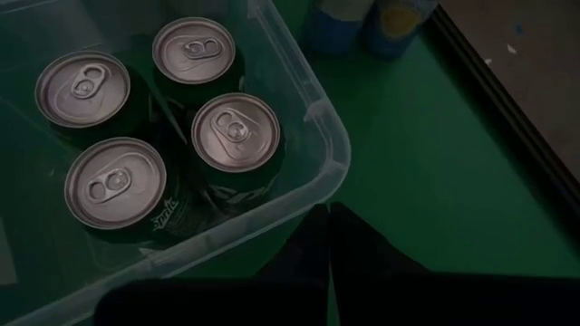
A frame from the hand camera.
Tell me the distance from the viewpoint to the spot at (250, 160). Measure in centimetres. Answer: About 17.8 cm
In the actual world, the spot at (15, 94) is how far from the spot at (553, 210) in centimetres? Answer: About 53.4 cm
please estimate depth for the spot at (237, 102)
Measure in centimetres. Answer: About 19.2 cm
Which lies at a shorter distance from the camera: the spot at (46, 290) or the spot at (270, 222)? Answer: The spot at (270, 222)
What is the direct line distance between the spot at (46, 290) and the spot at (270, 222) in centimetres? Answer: About 23.2 cm
